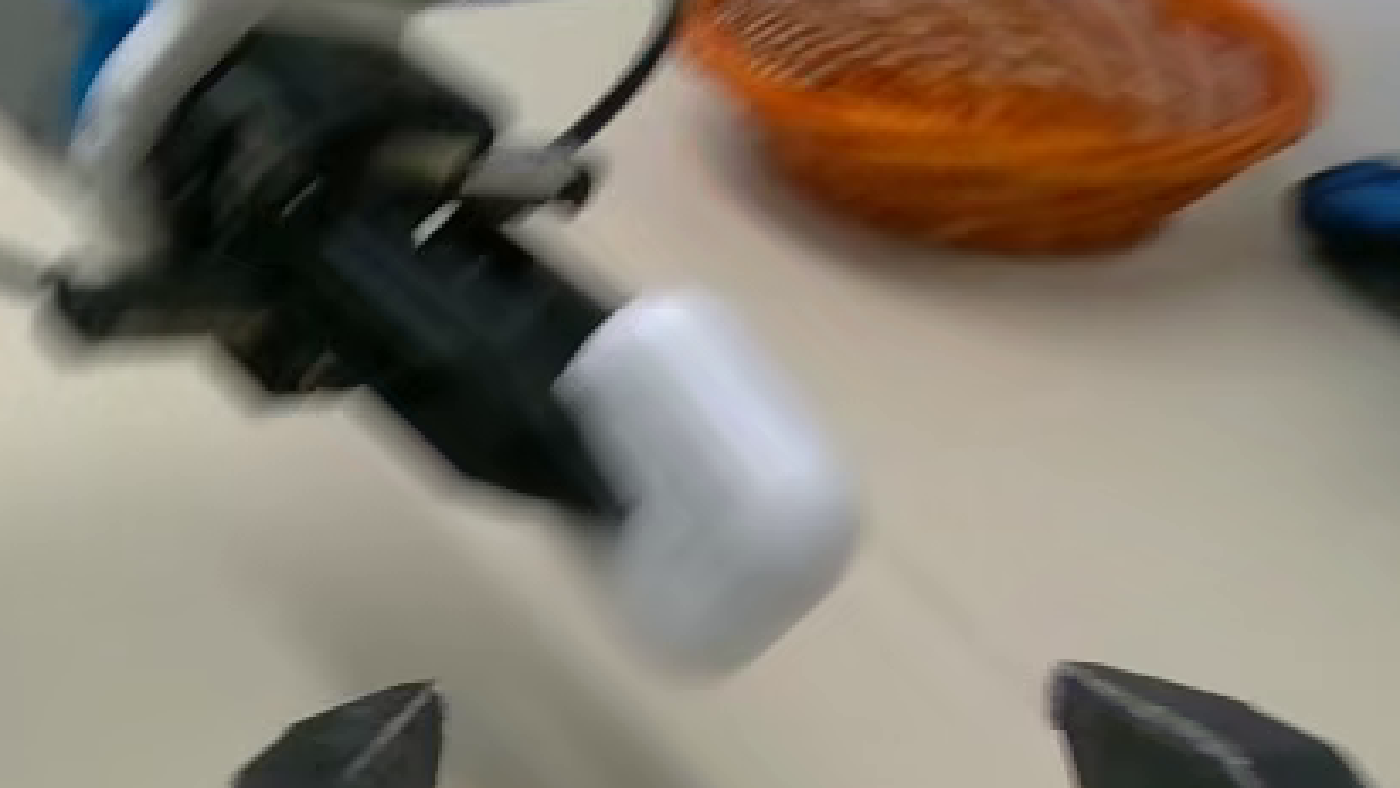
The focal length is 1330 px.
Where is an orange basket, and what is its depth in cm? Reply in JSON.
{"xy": [963, 79], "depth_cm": 65.7}
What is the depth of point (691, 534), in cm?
20.0
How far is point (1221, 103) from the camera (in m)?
0.592
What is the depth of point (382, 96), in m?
0.233
